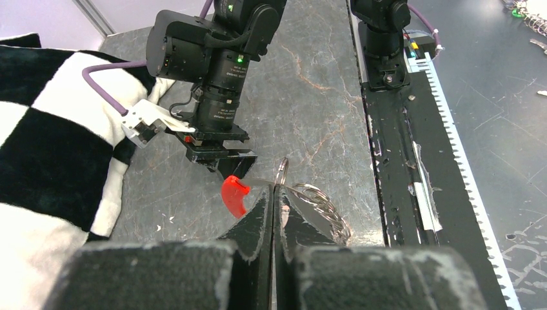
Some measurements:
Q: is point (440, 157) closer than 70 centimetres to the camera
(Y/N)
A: Y
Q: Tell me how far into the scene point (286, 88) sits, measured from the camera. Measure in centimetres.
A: 55.8 centimetres
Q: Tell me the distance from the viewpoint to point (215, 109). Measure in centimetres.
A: 35.1 centimetres
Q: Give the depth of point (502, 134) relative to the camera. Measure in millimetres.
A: 409 millimetres
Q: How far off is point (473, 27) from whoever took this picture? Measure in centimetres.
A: 53.0 centimetres
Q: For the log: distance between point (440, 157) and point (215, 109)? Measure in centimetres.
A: 33.2 centimetres
